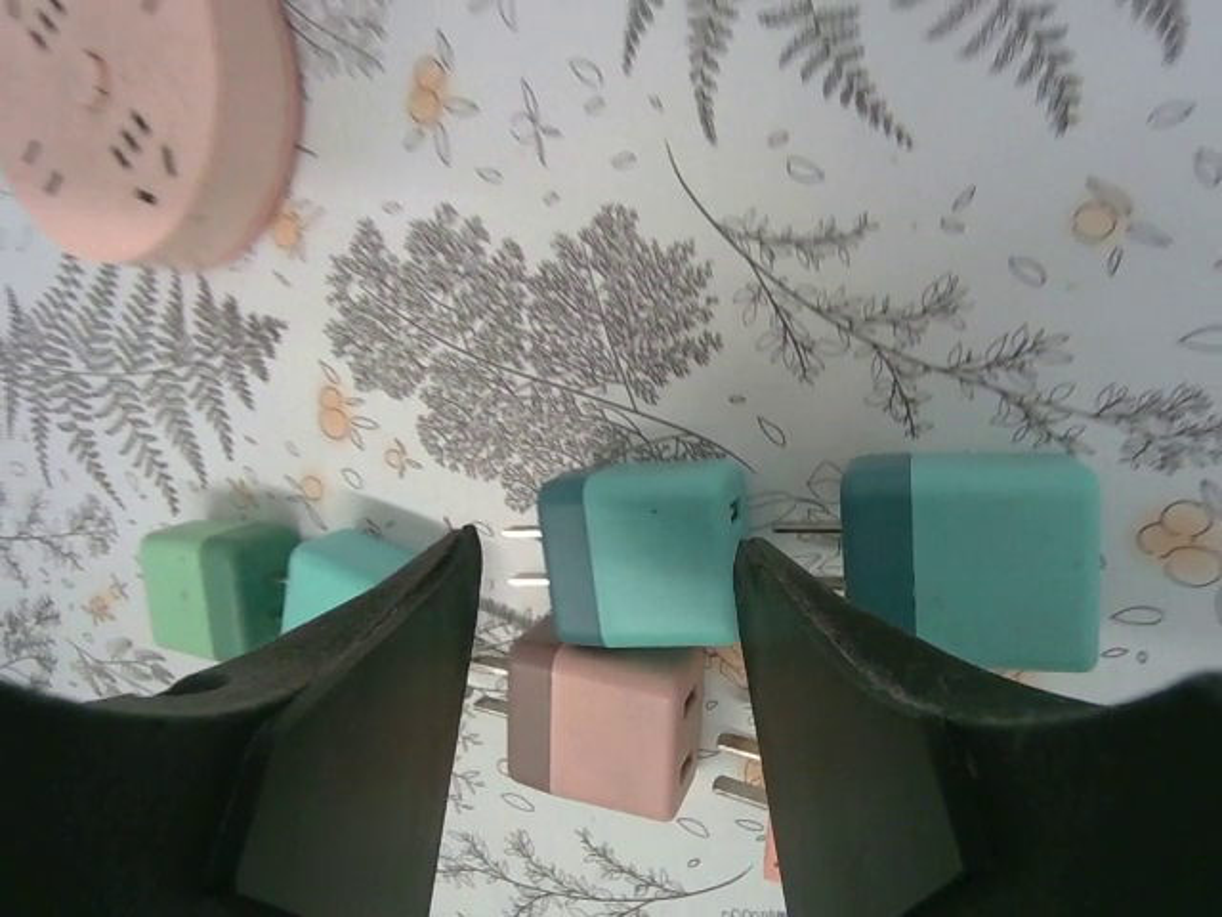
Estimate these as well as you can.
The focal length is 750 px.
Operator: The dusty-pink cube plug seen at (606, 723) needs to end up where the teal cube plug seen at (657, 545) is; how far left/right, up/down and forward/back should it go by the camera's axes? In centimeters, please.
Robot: right by 1.2, up by 4.4 and back by 1.3
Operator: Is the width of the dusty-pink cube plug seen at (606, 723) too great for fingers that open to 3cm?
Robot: Yes.
